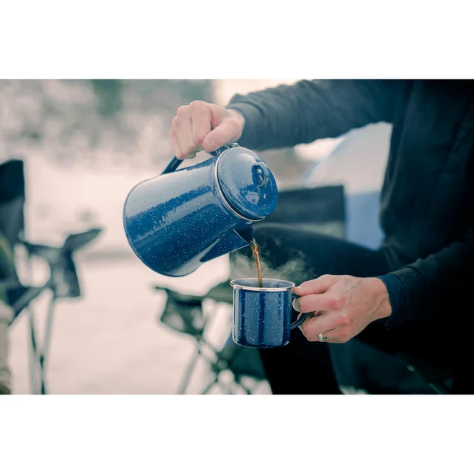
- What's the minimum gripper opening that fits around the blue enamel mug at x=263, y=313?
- 93 mm
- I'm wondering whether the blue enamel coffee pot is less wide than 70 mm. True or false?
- false
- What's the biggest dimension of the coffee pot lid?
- 98 mm
